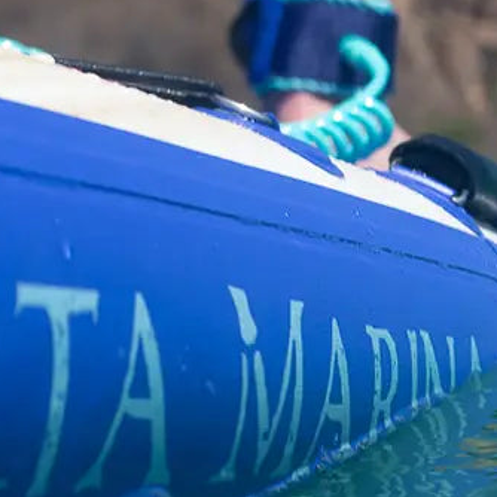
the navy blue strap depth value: 125 cm
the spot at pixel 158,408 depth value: 79 cm
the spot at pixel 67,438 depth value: 76 cm
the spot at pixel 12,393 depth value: 75 cm
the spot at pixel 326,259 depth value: 88 cm
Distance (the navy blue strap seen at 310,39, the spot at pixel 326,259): 41 cm
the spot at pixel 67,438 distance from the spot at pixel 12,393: 3 cm
